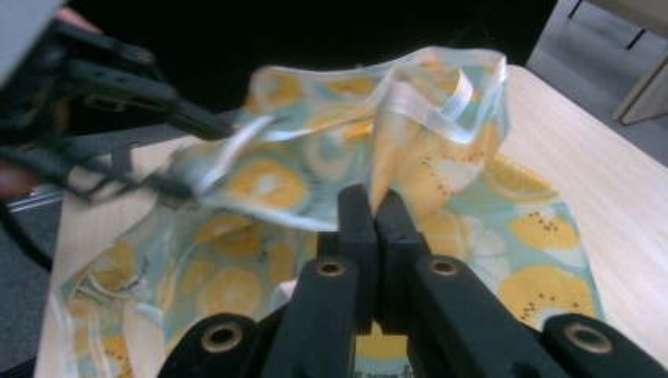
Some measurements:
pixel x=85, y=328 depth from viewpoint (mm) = 243
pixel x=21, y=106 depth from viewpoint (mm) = 156
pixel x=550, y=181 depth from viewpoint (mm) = 348
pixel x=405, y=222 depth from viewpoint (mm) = 86
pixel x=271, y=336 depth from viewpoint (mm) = 61
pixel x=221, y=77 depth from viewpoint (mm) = 1039
